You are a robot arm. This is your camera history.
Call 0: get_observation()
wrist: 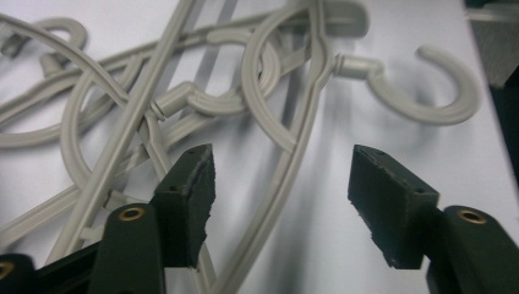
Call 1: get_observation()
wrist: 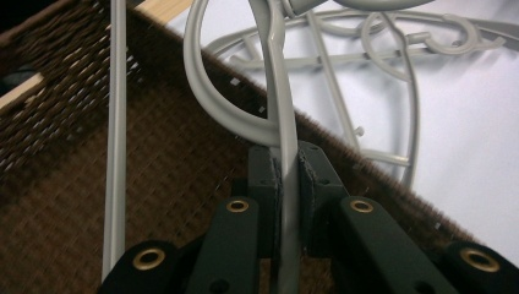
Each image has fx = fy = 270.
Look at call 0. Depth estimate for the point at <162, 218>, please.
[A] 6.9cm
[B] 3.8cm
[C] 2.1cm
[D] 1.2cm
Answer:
A
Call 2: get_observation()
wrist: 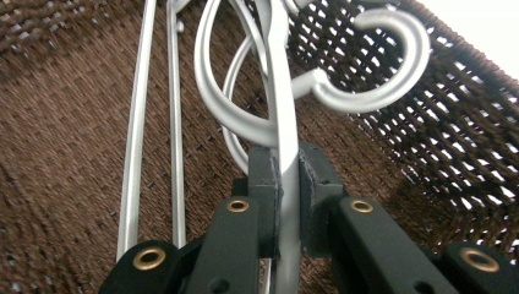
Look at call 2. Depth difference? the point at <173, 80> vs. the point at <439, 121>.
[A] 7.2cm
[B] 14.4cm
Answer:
A
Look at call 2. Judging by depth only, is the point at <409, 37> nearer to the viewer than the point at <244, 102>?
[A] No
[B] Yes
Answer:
B
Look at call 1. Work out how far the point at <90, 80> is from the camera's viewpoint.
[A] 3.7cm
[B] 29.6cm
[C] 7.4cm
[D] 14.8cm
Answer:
B
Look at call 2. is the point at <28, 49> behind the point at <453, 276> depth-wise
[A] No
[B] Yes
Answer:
B
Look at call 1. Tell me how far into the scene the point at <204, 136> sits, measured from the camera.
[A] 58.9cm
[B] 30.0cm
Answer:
B
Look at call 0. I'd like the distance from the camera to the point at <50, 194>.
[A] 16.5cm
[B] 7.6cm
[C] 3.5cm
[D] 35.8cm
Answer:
A
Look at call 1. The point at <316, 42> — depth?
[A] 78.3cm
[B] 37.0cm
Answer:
B
